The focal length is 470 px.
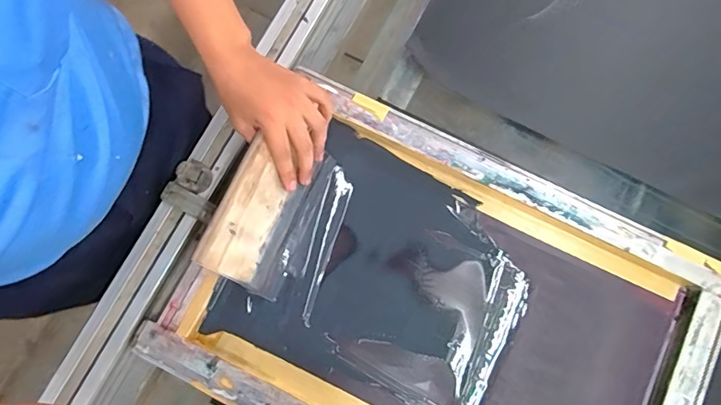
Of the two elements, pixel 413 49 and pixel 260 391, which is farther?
pixel 413 49

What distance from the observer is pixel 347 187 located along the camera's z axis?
0.598 metres

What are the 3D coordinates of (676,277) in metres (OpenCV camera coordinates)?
(0.368, 0.088, 0.551)

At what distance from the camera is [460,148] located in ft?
1.935

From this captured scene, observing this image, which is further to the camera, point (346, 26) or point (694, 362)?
point (346, 26)

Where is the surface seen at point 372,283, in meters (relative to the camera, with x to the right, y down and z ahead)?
(0.015, 0.099, 0.579)

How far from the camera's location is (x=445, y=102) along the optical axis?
0.635 metres

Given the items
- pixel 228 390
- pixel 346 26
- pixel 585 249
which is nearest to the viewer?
pixel 228 390

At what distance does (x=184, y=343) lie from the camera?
53.6cm

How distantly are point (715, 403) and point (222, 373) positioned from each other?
0.584 metres

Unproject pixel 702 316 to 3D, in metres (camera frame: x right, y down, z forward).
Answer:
(0.389, 0.130, 0.539)

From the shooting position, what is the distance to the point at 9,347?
46.35 inches

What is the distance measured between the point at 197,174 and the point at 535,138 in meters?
0.428

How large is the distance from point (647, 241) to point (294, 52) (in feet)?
1.658

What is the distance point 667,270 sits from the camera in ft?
1.805

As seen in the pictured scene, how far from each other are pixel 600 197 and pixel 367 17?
1084mm

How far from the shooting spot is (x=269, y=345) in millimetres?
563

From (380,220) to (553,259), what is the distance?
21.7cm

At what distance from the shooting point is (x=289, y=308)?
1.862 ft

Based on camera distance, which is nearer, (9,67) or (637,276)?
(9,67)

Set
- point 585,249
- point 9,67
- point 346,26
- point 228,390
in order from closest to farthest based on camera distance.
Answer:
point 9,67
point 228,390
point 585,249
point 346,26

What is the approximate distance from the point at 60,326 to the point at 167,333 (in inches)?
37.51

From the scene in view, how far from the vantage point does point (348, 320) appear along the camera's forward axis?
1.859 feet
